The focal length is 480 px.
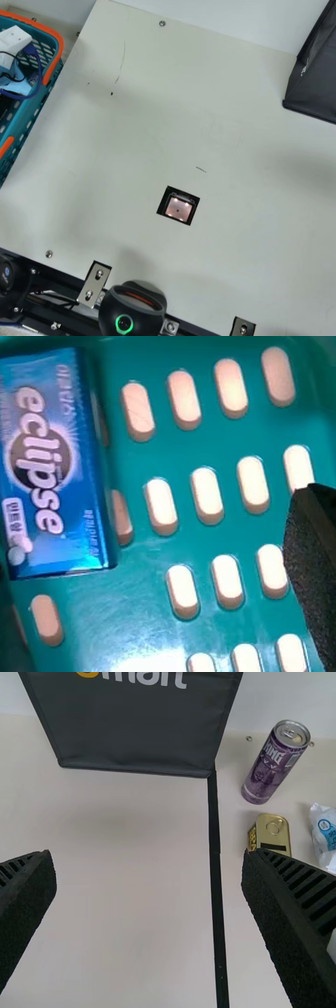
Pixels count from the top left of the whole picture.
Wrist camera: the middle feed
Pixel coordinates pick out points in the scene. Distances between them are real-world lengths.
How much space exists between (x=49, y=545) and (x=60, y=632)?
1.93 inches

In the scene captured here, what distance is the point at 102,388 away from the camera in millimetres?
178

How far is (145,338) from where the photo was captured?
17.4 cm

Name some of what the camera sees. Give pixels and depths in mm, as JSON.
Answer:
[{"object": "blue box", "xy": [49, 464], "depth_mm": 161}]

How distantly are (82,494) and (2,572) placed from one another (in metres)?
0.04

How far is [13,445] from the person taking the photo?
0.16 meters

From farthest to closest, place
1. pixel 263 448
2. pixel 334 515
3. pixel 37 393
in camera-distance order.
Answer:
pixel 263 448
pixel 37 393
pixel 334 515

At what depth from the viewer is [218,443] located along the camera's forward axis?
18.2 cm

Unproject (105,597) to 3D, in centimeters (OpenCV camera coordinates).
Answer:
(-2.5, 3.7, 19.4)

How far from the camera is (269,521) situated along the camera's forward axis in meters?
0.19

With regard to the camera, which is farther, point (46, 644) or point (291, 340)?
point (46, 644)

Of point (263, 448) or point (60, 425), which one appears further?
point (263, 448)

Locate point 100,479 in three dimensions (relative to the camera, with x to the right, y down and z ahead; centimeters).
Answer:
(-2.3, -0.9, 16.4)

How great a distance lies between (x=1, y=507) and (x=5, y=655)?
50 mm

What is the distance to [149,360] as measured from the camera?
176mm

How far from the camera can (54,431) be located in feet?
0.52

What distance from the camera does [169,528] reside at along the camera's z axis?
0.618ft

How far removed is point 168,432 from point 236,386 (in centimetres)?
3.1
